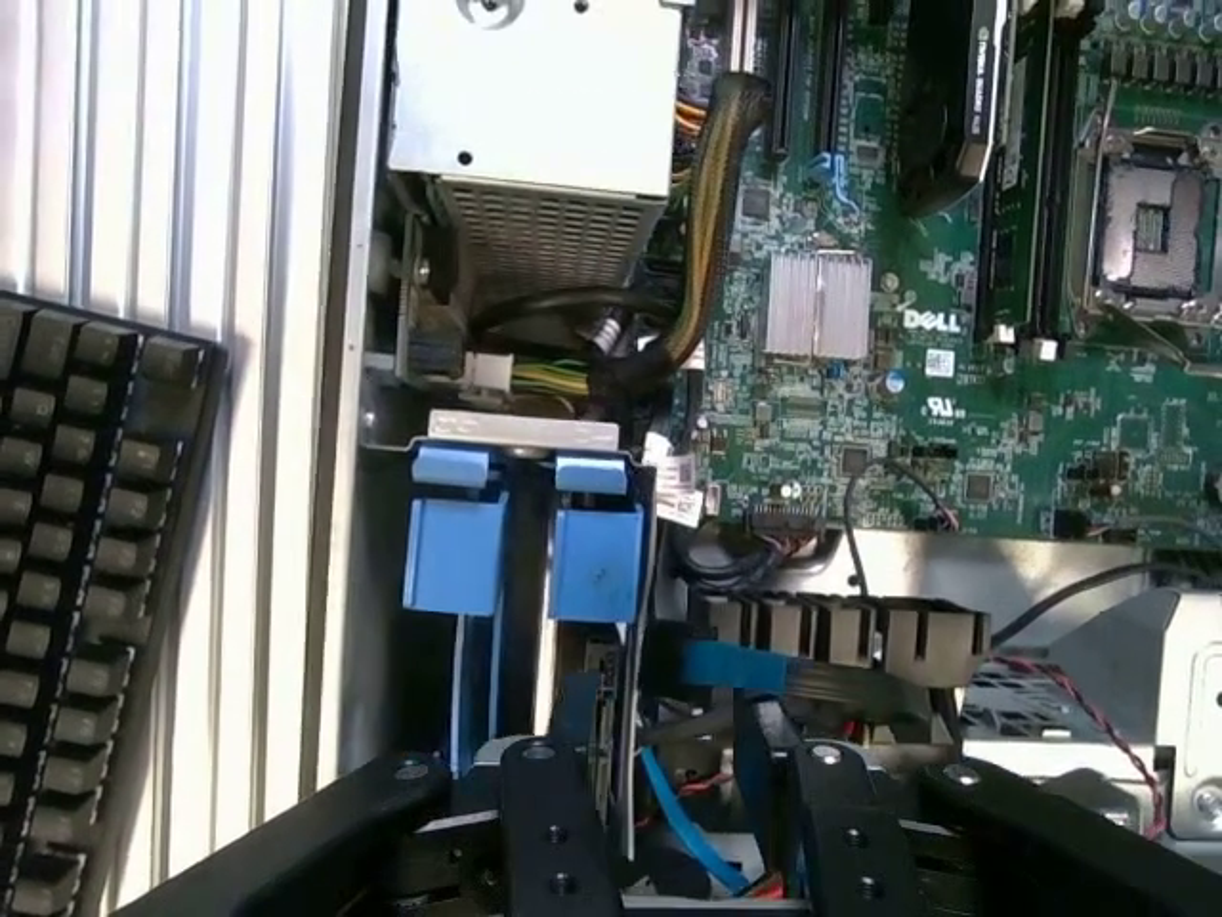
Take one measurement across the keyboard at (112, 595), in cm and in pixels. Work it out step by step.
Real size ≈ 22.9 cm
Opposite edges: (112, 321), (112, 862)
Size in pixels = 862 − 321 = 541 px
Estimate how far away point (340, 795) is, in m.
0.096
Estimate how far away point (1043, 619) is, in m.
0.329
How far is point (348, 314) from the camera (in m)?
0.160
